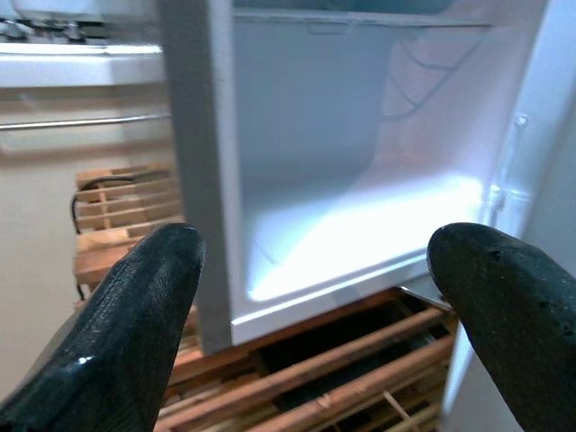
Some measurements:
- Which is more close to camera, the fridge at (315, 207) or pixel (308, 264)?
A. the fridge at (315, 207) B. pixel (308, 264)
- B.
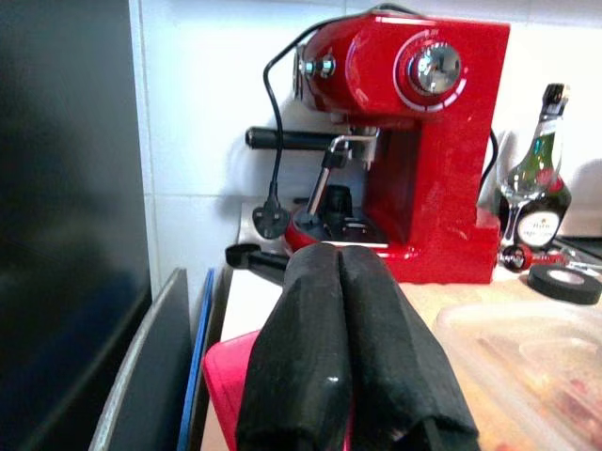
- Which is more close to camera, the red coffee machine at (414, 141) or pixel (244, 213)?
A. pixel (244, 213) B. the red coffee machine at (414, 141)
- B.
